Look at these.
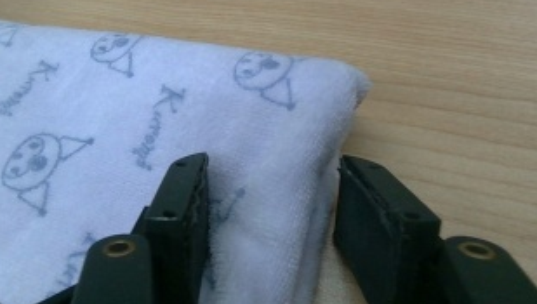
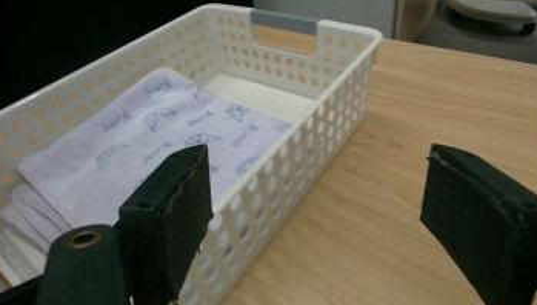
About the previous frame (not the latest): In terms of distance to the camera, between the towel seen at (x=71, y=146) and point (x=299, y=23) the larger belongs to point (x=299, y=23).
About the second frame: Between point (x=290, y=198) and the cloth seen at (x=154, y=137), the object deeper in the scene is the cloth seen at (x=154, y=137).
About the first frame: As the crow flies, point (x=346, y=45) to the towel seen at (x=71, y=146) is 0.11 meters.
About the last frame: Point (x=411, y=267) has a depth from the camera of 0.21 meters.
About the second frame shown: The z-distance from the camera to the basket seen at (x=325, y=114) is 0.22 meters.
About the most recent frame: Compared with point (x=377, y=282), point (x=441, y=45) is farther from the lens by 1.25 meters.
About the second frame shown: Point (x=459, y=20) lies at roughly 1.59 meters from the camera.
